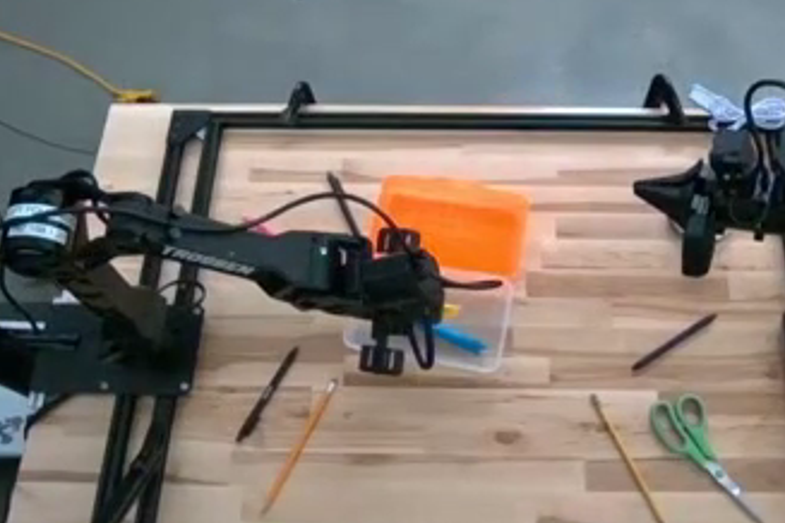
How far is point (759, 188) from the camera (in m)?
0.80
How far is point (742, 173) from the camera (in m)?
0.75
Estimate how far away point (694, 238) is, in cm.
76.1
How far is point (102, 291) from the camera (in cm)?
79.1
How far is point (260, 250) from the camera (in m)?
0.75
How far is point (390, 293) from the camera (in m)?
0.82
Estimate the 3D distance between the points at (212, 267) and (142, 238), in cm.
8.0
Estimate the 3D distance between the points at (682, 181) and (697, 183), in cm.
1.6
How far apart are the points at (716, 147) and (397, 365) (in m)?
0.45
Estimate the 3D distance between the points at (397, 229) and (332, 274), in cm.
17.5
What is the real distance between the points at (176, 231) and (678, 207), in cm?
51.9
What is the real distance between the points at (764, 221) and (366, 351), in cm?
48.4
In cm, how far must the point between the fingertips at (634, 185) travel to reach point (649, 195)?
2.2
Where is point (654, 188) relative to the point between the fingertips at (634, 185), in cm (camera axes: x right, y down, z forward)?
1.7, 0.4, -2.1
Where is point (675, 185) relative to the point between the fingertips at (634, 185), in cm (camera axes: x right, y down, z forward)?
4.2, 0.1, -1.7
